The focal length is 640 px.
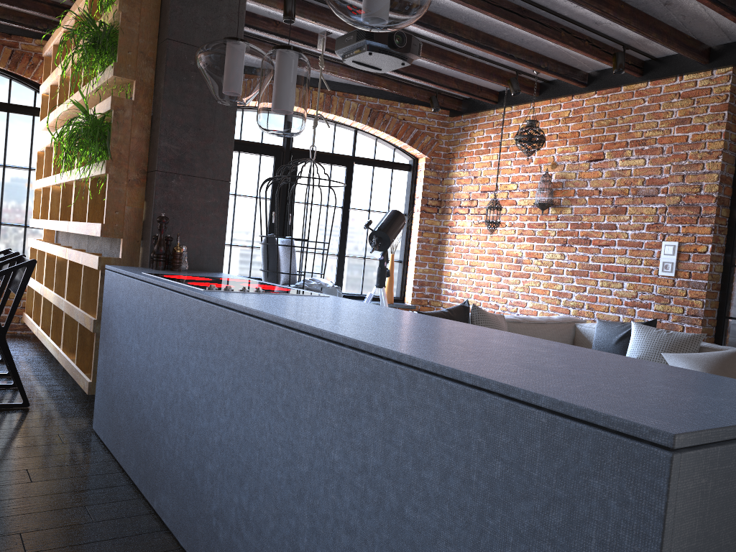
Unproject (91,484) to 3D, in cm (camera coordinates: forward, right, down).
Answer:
(254, -110, 82)

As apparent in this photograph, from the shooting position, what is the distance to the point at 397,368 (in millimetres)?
1196

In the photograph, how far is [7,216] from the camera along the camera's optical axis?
38238 millimetres

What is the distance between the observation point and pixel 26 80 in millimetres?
5699

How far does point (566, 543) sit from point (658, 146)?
4680mm

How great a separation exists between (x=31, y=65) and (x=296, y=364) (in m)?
5.42

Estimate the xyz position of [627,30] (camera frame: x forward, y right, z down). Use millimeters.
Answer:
(4402, 1790, -1724)

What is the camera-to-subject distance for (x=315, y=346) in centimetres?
145

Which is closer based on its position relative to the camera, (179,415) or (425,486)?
(425,486)

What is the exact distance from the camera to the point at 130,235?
3.37m

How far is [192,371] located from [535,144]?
4.62 m

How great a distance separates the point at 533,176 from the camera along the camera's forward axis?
5878 millimetres

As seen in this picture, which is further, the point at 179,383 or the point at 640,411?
the point at 179,383

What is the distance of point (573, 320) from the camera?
510 cm

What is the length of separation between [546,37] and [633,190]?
4.80ft

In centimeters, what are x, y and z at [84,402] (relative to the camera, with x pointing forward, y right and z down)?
(371, -165, 71)

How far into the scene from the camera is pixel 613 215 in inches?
204

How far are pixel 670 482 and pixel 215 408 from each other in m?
1.42

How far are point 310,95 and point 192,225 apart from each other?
11.1ft

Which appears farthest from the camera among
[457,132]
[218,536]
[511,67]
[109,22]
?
[457,132]

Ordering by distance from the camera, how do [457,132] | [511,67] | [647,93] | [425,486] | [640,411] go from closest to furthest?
[640,411] → [425,486] → [647,93] → [511,67] → [457,132]

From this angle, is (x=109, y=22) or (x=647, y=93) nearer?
(x=109, y=22)

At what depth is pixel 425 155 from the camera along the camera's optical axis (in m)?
6.78
